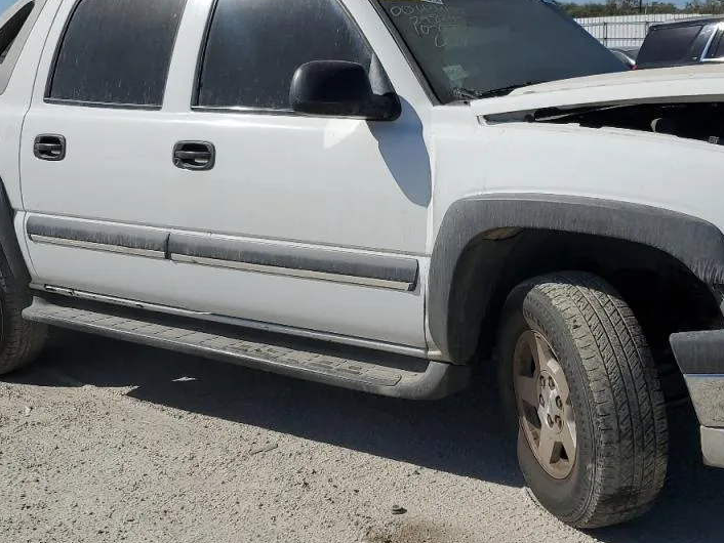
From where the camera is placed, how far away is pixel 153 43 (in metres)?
4.74

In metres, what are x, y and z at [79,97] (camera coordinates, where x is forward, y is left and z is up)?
(4.98, 1.22, 0.75)

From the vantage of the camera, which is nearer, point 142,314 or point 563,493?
point 563,493

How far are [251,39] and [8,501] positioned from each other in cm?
192

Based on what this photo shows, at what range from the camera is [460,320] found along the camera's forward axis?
375 centimetres

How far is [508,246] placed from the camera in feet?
12.2

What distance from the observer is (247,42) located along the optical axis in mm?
4423

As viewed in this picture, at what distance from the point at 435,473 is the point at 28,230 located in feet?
7.22

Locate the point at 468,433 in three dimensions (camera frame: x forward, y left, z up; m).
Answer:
(4.54, -0.43, -0.65)

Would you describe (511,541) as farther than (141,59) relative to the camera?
No

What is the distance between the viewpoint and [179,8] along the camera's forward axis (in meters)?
4.68

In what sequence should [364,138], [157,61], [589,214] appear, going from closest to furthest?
[589,214] → [364,138] → [157,61]

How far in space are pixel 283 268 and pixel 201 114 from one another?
74 centimetres

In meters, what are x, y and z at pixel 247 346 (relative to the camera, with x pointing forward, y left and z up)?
(4.39, 0.44, -0.29)

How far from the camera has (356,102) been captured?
3739 mm

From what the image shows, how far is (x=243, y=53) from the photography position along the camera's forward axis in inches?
174

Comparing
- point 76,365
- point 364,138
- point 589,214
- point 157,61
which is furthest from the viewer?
point 76,365

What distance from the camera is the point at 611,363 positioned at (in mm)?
3286

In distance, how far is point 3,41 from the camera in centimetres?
552

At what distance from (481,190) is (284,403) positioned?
5.93 feet

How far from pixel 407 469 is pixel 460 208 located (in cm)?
113

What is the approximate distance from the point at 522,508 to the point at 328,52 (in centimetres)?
178

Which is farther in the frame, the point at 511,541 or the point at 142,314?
the point at 142,314
